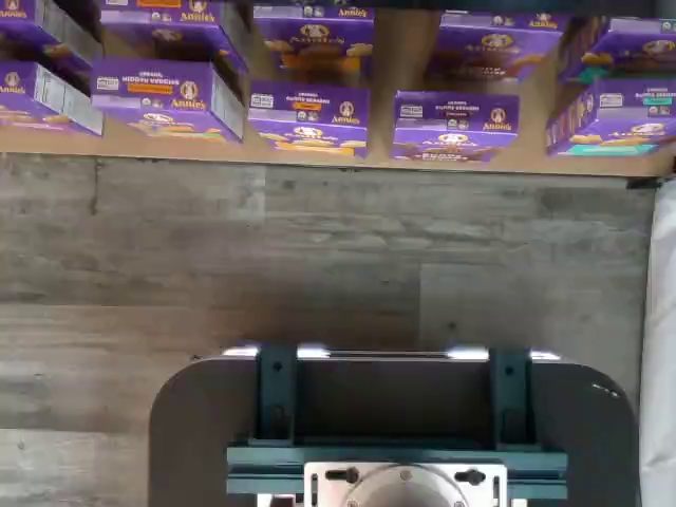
What's the camera's distance to the surface at (240,430) (centimetres)? Just the number.
67.9

If I'm looking through this camera, how far away is the surface at (146,246) (centimetres)? Just the number.
103.1

From the camera, how far is the purple boxes near (308,117) (centimetres)? Just the number.
73.5

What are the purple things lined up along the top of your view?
Annie's food boxes

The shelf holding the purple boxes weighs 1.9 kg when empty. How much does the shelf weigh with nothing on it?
1.9 kg

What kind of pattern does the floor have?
Wood grain planks

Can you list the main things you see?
Purple boxes, a shelf, the floor, part of your gripper

